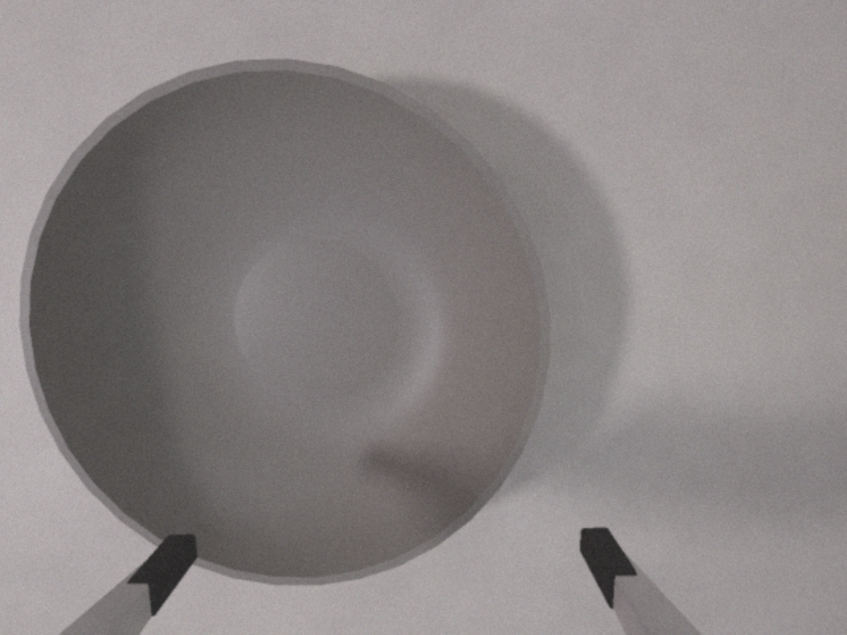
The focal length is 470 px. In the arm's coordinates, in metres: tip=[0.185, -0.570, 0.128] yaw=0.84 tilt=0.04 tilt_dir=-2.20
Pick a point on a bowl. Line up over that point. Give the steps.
Bowl: at (285, 322)
Where the gripper would land: (403, 457)
Gap right in the picture ≈ -0.045 m
Gap up in the picture ≈ 0.050 m
Picture right, in the arm's axes = (cos(yaw), sin(yaw)) = (cos(0.84), sin(0.84)) = (0.667, 0.745)
Picture up, in the arm's axes = (-sin(yaw), cos(yaw)) = (-0.745, 0.667)
Move = gap right · picture right + gap up · picture up = -0.045 · (0.667, 0.745) + 0.050 · (-0.745, 0.667) = (-0.067, 0.000) m
New position = tip + move = (0.185, -0.570) + (-0.067, 0.000) = (0.118, -0.570) m
Distance to move = √((-0.067)² + 0.000²) = 0.067 m
Lined up already (within 0.02 m)? 0.067 ≥ 0.02, so no
